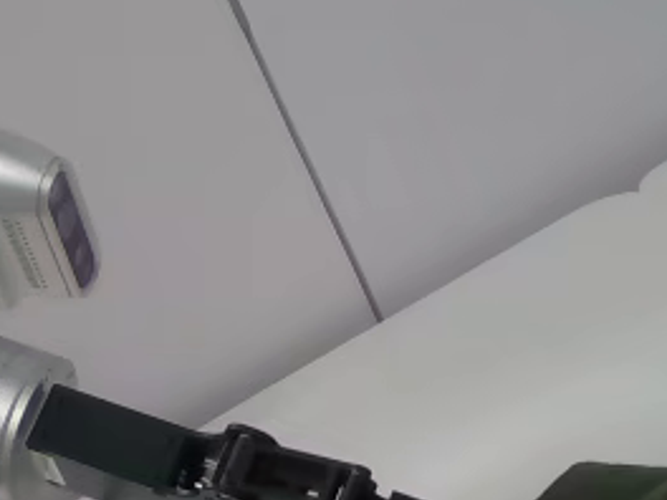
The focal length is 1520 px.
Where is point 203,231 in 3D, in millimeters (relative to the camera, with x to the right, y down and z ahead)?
(-73, -11, 855)

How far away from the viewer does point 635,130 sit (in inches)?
37.08

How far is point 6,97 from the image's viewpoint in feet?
2.628

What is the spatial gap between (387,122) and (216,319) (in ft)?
0.490

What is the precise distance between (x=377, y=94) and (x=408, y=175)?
51mm

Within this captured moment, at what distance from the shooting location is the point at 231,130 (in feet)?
2.790

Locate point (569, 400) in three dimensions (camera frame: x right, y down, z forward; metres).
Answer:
(0.104, 0.067, 0.685)

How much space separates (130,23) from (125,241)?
117 mm

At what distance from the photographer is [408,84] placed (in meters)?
0.884

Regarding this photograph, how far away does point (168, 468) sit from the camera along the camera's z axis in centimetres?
52.1

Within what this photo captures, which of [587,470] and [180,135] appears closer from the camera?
[587,470]

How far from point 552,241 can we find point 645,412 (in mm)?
246

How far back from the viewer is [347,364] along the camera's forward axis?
83.9 cm

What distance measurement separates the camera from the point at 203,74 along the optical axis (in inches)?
33.03

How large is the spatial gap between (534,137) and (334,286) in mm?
148

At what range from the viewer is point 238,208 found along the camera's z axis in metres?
0.860

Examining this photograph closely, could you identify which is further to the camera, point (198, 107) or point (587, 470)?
point (198, 107)

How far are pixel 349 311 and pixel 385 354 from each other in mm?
71

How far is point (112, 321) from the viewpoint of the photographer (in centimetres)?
84.6

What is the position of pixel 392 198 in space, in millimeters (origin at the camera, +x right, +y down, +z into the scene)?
(34, -30, 894)
